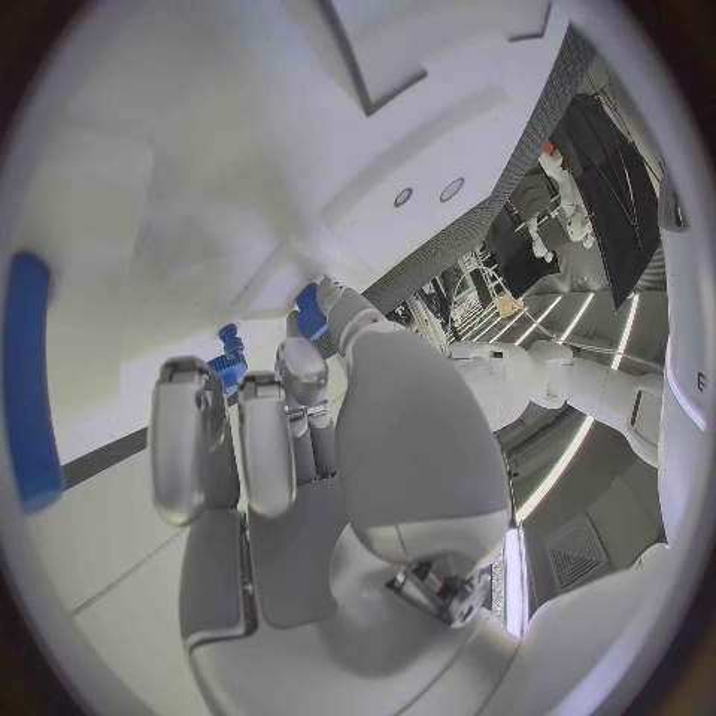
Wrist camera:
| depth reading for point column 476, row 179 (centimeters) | 12.1 |
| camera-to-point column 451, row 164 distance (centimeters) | 8.8 |
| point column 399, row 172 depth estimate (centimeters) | 7.9 |
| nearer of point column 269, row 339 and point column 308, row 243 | point column 308, row 243 |
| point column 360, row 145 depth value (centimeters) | 6.0 |
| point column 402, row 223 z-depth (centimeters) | 13.1 |
